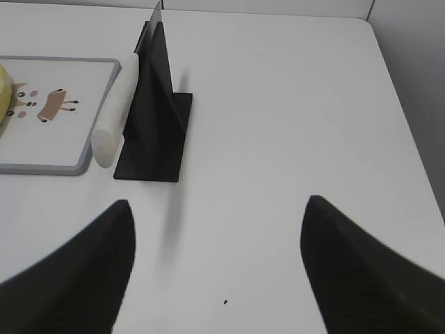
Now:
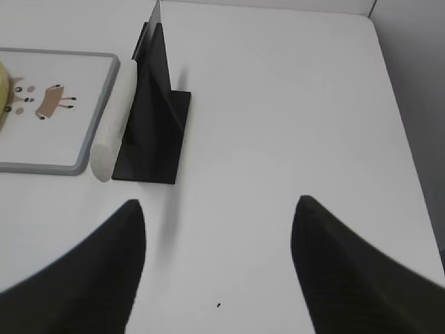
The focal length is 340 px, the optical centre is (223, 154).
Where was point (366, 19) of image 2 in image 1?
[365, 23]
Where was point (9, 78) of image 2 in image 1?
[12, 84]
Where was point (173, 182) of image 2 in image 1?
[176, 180]
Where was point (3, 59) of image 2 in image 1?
[6, 66]
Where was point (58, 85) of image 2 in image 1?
[60, 90]
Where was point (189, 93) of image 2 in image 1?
[191, 95]
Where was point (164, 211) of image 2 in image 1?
[167, 209]
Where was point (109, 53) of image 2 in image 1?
[111, 58]
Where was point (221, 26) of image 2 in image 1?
[221, 32]
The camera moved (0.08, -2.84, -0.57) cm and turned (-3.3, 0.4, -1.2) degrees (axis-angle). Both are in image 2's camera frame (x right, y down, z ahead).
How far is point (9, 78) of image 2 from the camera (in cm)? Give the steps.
In image 1: (12, 84)
Lens distortion: small
With the camera's turn undone = (12, 84) rotated by (3.3, -0.4, 1.2) degrees = (7, 58)
Disparity in y = 58 − 78 = -20 px
Pixels from centre = 58 − 154 = -96 px
Depth = (focal length × move down − pixels from centre × move ahead) ÷ disparity = (340 × (-2.84) − (-96) × (-0.57)) ÷ (-20) = (-965.6 − 54.72) ÷ (-20) = -1020.32 ÷ (-20) = 51.0 cm
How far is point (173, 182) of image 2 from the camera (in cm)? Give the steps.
In image 1: (176, 180)
Lens distortion: small
With the camera's turn undone = (176, 180) rotated by (3.3, -0.4, 1.2) degrees = (173, 159)
Disparity in y = 159 − 182 = -23 px
Pixels from centre = 159 − 154 = 5 px
Depth = (focal length × move down − pixels from centre × move ahead) ÷ disparity = (340 × (-2.84) − 5 × (-0.57)) ÷ (-23) = (-965.6 − (-2.85)) ÷ (-23) = -962.75 ÷ (-23) = 41.9 cm
